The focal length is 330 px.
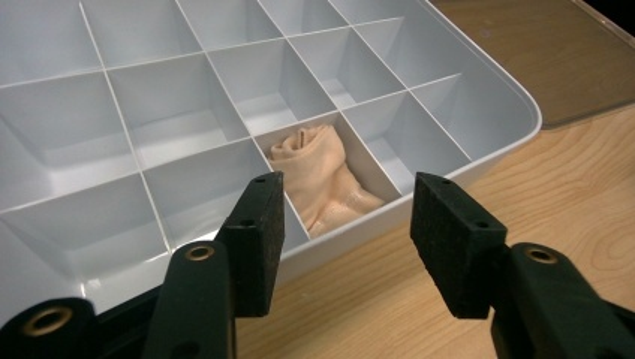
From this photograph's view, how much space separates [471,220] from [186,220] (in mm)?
182

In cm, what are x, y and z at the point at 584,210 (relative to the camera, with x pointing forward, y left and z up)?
(28.2, -23.6, -2.7)

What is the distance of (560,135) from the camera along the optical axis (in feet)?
1.086

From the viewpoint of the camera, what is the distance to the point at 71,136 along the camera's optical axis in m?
0.217

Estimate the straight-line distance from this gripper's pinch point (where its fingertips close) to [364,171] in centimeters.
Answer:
10.0

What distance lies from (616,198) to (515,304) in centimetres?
33.4

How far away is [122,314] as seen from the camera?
0.204ft

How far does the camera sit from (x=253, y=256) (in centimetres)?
7.4

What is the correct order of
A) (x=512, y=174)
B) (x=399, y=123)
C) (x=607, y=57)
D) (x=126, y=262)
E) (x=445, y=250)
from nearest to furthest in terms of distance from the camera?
(x=445, y=250), (x=126, y=262), (x=399, y=123), (x=512, y=174), (x=607, y=57)

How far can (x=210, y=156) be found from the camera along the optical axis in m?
0.181

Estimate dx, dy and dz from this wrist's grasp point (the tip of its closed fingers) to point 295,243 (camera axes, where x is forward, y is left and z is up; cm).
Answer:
(6.3, 2.2, -2.8)

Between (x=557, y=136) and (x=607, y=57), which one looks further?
(x=607, y=57)

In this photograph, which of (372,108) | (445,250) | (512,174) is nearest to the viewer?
(445,250)

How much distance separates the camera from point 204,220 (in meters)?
0.212

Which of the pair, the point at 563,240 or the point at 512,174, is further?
the point at 512,174

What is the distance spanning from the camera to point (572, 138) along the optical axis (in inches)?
13.10

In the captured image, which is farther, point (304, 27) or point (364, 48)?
point (304, 27)

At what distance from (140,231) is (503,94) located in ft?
0.876

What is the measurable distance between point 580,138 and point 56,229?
44.9cm

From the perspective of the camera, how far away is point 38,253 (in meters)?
0.165

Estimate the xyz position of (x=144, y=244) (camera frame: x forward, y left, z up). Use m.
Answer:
(0.198, 0.105, -0.040)

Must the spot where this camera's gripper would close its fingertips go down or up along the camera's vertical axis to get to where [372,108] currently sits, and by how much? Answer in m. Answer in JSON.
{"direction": "up", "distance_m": 0.057}

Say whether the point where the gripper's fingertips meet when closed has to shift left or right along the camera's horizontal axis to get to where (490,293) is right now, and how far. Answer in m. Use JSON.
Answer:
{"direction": "right", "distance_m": 0.030}

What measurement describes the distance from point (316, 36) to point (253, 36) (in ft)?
0.222

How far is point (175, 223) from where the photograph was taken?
207 millimetres

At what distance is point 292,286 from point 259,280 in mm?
134

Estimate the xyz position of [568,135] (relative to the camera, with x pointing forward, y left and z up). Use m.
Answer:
(0.333, -0.262, 0.046)
